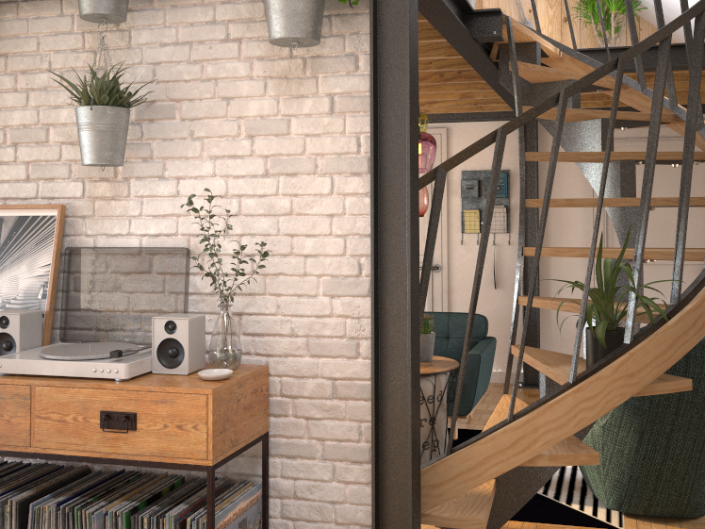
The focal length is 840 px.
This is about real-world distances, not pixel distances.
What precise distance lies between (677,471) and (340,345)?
2.02 meters

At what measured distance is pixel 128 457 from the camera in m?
2.70

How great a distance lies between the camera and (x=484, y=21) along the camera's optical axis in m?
4.02

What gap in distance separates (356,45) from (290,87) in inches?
11.1

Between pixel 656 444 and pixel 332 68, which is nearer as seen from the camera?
pixel 332 68

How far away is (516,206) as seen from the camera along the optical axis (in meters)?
7.41

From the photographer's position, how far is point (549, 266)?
735cm

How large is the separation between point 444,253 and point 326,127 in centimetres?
478

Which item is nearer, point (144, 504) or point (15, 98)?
point (144, 504)

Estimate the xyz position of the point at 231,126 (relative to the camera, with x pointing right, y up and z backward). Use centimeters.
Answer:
(-44, 50, -304)

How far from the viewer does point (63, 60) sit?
324 cm

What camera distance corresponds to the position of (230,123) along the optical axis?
9.97 feet

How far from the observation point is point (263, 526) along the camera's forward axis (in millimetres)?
3029

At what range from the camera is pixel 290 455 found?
3.04m

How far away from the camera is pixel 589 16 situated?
6.62 m

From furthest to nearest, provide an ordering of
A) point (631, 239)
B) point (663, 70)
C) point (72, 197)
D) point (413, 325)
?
point (631, 239), point (72, 197), point (663, 70), point (413, 325)

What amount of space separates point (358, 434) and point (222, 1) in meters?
1.63

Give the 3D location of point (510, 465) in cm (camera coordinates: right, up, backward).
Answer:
(55, -69, -292)

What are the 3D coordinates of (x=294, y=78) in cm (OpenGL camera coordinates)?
(-21, 66, -296)

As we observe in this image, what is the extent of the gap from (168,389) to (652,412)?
2.39 m

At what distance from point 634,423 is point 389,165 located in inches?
79.5

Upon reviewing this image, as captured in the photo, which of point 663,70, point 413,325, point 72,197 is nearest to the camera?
point 413,325

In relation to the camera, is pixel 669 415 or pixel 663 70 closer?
pixel 663 70
